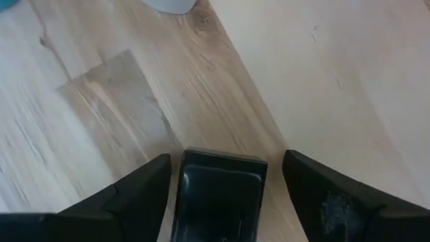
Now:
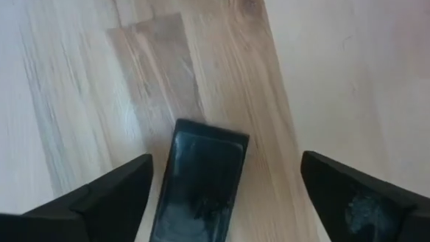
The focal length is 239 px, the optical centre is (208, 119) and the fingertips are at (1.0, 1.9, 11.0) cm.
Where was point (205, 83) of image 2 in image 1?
[176, 116]
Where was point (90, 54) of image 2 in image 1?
[46, 119]
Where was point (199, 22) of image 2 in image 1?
[152, 54]
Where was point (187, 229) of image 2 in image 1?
out of view
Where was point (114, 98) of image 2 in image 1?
[84, 160]
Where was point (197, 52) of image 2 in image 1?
[159, 86]
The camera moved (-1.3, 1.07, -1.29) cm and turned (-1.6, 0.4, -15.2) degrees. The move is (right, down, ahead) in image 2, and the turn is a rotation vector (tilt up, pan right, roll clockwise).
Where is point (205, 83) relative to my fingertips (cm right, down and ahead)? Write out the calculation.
In image 1: (176, 116)
Lens distortion: small
With the camera's turn undone = (176, 116) rotated by (1.6, -0.4, 15.2) degrees = (177, 101)
Disparity in x = 177 - 205 = -28 px
Pixels from centre = 177 - 208 = -31 px
Depth = (focal length * move right - pixels from centre * move ahead) / disparity = (239 * (-1.3) - (-31) * (-1.29)) / (-28) = (-310.7 - 39.99) / (-28) = -350.69 / (-28) = 12.5 cm
Right of the camera = (x - centre x) * depth / focal length = (205 - 208) * 12.5 / 239 = -0.2 cm
Down from the camera = (y - centre y) * depth / focal length = (83 - 119) * 12.5 / 239 = -1.9 cm
Offset = (right, down, depth) - fingertips = (-0.2, -1.9, 12.5) - (1.0, 1.9, 11.0) = (-1.2, -3.8, 1.5) cm
Between the fingers? no
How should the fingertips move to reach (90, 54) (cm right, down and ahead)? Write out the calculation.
In image 1: (46, 119)
Lens distortion: small
With the camera's turn undone = (46, 119) rotated by (1.6, -0.4, 15.2) degrees = (50, 69)
Disparity in x = 50 - 90 = -40 px
Pixels from centre = 50 - 208 = -158 px
Depth = (focal length * move right - pixels from centre * move ahead) / disparity = (239 * (-1.3) - (-158) * (-1.29)) / (-40) = (-310.7 - 203.82) / (-40) = -514.52 / (-40) = 12.9 cm
Right of the camera = (x - centre x) * depth / focal length = (90 - 208) * 12.9 / 239 = -6.4 cm
Down from the camera = (y - centre y) * depth / focal length = (54 - 119) * 12.9 / 239 = -3.5 cm
Offset = (right, down, depth) - fingertips = (-6.4, -3.5, 12.9) - (1.0, 1.9, 11.0) = (-7.4, -5.4, 1.9) cm
Between the fingers? no
